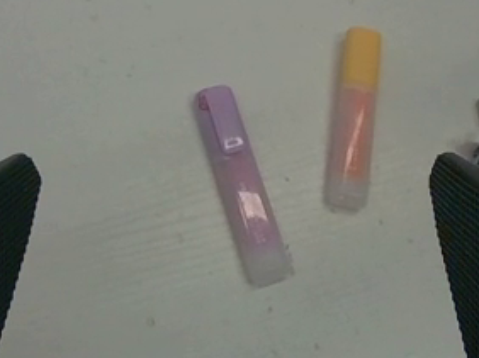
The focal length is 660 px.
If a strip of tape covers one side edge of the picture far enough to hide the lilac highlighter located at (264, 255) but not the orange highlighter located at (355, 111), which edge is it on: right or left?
Left
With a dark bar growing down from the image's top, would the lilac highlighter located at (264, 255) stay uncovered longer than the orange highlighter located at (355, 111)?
Yes
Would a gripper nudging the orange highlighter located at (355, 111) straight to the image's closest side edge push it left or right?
Right
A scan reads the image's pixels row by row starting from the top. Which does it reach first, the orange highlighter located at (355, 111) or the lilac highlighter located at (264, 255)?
The orange highlighter
